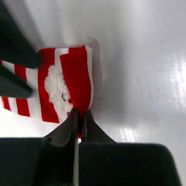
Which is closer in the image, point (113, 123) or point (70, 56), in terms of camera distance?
point (70, 56)

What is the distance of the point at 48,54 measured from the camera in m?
0.15

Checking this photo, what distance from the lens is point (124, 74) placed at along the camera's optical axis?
0.467 ft

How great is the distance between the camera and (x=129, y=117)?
0.497 ft

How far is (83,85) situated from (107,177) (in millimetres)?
109

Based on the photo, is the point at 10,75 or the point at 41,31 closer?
the point at 10,75

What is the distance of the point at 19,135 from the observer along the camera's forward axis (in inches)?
7.99

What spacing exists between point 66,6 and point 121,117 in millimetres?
120

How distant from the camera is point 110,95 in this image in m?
0.15

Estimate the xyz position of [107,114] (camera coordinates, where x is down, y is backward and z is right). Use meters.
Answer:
(0.022, -0.158, 0.015)

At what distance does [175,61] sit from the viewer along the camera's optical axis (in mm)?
128

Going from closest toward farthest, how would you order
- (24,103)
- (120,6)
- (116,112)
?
(120,6) < (116,112) < (24,103)

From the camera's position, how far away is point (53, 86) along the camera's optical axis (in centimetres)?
16.0

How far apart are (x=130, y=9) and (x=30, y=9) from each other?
0.328ft

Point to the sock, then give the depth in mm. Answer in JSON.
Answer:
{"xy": [67, 82], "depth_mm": 141}

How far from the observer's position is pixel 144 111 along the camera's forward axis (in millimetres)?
146

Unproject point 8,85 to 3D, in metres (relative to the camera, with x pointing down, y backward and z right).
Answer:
(-0.006, -0.104, -0.059)
